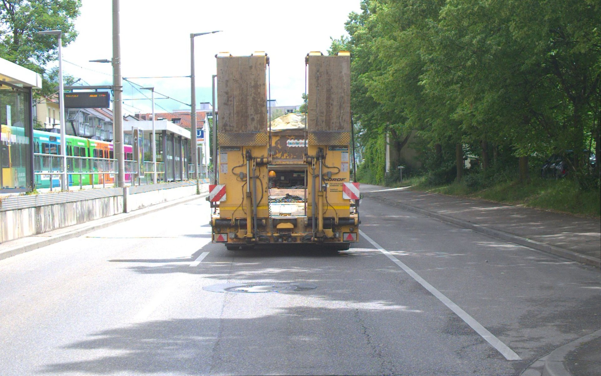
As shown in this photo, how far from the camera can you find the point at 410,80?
40.0 meters

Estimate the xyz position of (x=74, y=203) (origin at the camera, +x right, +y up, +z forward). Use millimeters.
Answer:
(-5428, -467, 26003)

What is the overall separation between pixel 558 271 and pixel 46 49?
54.1 meters

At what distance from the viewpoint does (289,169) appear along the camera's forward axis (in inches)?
1138

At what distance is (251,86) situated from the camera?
17.7 m

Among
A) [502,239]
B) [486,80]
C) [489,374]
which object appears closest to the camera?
[489,374]

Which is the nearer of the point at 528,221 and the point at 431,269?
the point at 431,269

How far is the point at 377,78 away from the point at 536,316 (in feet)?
127

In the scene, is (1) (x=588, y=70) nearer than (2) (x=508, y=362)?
No

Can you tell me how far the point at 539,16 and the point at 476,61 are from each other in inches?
264

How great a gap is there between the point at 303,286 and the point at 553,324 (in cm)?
444

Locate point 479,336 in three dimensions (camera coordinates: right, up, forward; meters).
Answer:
(1.70, -1.42, 10.06)

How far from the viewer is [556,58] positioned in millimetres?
28253

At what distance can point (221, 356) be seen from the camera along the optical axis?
9.06 meters

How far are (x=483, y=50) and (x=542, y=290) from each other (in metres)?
11.8

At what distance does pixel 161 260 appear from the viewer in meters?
18.3

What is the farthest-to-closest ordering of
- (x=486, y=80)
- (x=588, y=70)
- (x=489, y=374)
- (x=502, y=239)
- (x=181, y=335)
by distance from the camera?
(x=588, y=70)
(x=486, y=80)
(x=502, y=239)
(x=181, y=335)
(x=489, y=374)

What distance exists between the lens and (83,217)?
2710 cm

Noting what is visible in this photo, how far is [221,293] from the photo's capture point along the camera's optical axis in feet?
44.2

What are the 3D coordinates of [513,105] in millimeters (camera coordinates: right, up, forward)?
(5713, 2084, 28540)

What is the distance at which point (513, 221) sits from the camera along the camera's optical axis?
27.8m

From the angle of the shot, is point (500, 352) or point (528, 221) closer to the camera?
point (500, 352)

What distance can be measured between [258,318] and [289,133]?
17.9m
